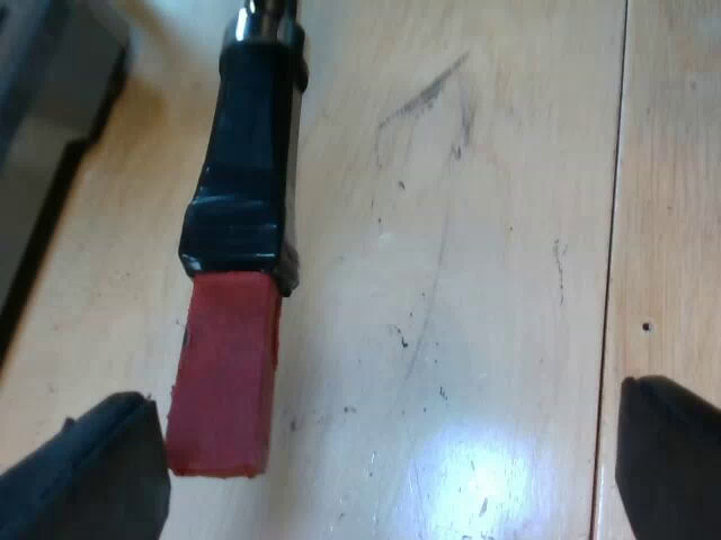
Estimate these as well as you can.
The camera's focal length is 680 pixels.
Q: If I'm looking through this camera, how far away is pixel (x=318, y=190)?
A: 32.4 cm
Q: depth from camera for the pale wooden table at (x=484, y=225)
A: 30.8 cm
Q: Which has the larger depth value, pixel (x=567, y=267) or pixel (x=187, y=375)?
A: pixel (x=567, y=267)
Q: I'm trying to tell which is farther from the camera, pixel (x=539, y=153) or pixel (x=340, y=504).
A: pixel (x=539, y=153)
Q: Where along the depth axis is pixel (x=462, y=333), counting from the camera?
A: 28.9 cm
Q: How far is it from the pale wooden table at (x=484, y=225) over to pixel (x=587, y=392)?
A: 8.5 cm
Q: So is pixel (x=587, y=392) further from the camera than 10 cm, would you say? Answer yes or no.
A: yes
